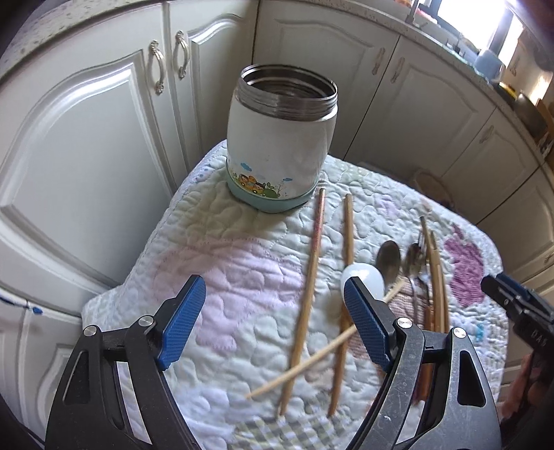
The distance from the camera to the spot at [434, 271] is 19.6 centimeters.
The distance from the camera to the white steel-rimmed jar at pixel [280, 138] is 14.9 centimeters.
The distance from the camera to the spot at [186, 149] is 48.8 centimeters.
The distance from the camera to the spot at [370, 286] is 18.9 centimeters.
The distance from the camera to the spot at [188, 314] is 8.7 centimeters.
